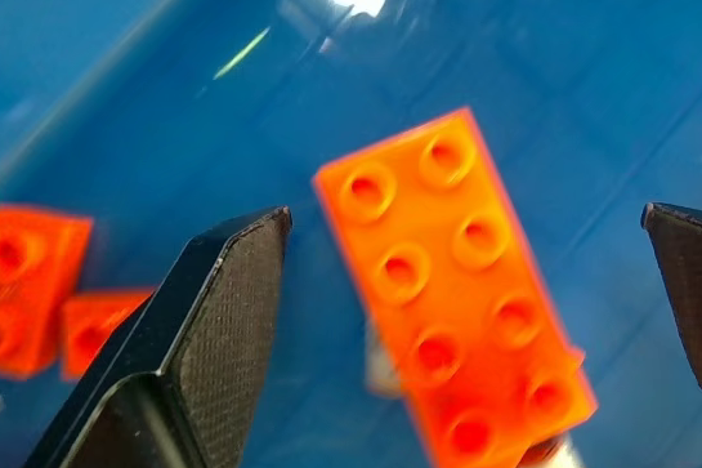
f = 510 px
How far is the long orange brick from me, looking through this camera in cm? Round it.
about 9 cm
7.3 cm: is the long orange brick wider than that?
nope
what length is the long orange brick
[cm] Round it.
about 6 cm
